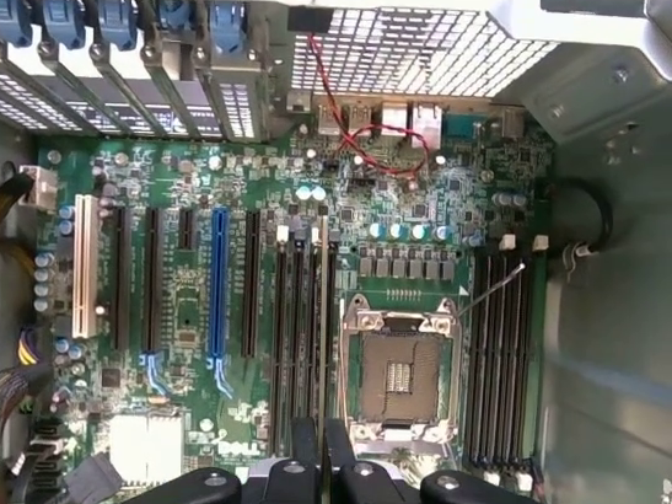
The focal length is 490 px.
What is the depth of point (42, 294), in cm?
29.0
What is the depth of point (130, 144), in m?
0.297
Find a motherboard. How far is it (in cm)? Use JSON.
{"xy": [231, 291], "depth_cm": 30.2}
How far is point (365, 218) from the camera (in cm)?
30.1
